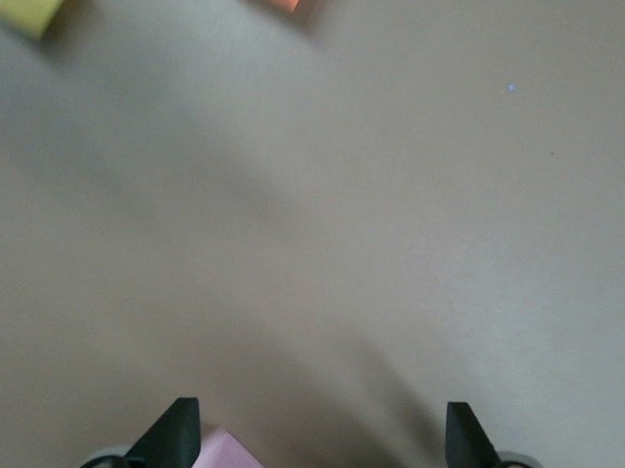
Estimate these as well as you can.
### What's the approach-axis offset to the yellow block at (33, 21) from the fingertips (cm)?
16.1 cm

### Left or right: where is the yellow block at (33, 21) relative to the jaws?
left

